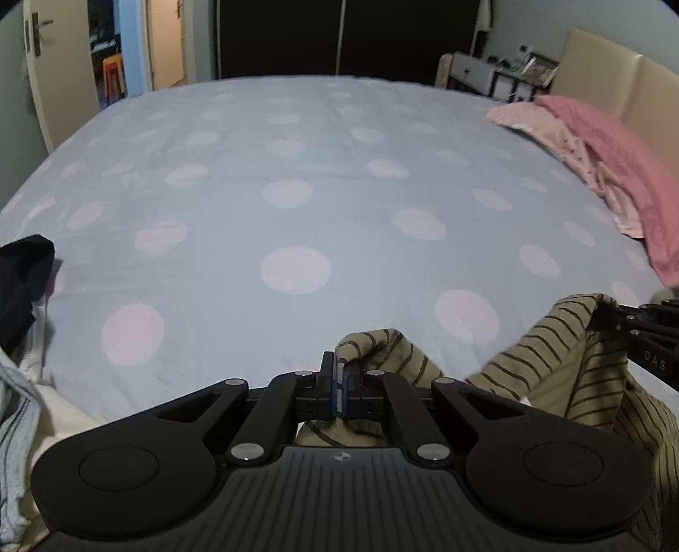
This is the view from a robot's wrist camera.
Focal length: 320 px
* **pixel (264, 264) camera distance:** 0.312 m
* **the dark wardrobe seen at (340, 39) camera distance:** 1.493 m
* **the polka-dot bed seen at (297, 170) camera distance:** 0.442 m
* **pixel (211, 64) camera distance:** 1.441 m
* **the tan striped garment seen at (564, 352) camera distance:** 0.203 m
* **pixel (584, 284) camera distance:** 0.357 m
